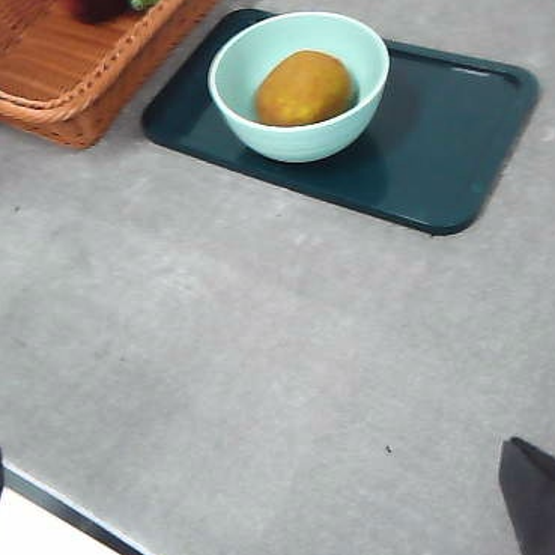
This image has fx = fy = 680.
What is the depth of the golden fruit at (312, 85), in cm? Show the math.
Physical size ≈ 6.8 cm
Opposite edges: (254, 97), (351, 78)
Apparent size = √((351 − 254)² + (97 − 78)²) = 99 px
Depth = focal length × physical size ÷ apparent size = 680 × 6.8 ÷ 99 = 46.7 cm
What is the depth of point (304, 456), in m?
0.371
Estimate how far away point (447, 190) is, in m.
0.452
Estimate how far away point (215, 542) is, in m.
0.352
